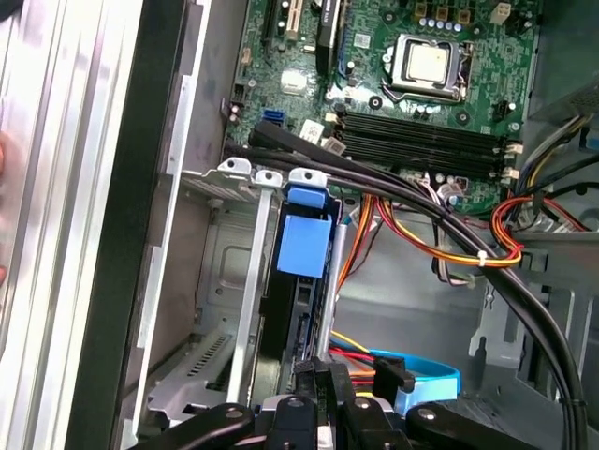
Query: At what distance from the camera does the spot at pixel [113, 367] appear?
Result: 15.4 cm
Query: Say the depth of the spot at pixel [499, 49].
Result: 31.5 cm
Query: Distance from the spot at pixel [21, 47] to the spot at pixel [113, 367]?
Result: 34.3 cm
